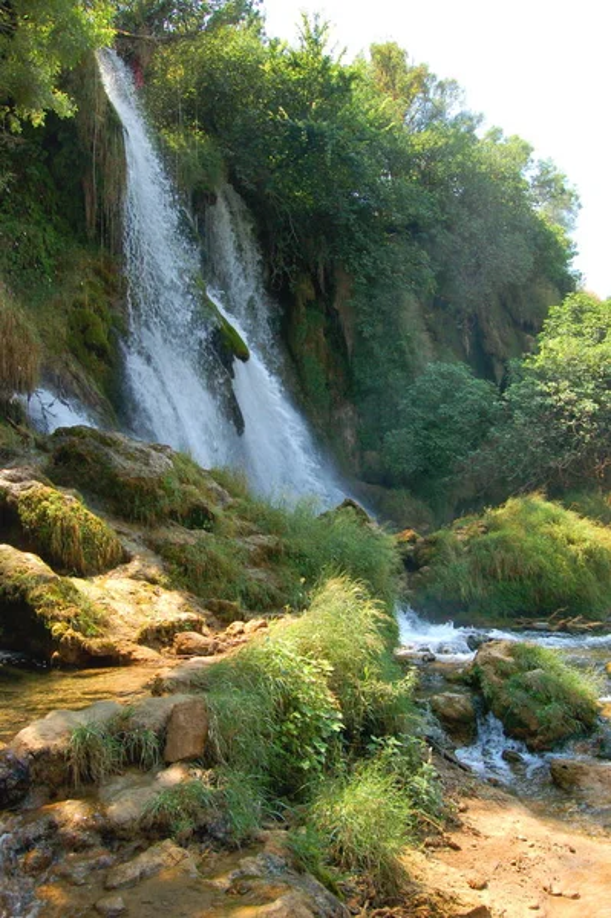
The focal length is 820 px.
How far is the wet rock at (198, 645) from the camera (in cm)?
639.5
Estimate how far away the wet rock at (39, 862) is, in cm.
353.1
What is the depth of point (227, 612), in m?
7.629
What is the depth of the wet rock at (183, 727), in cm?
452.0
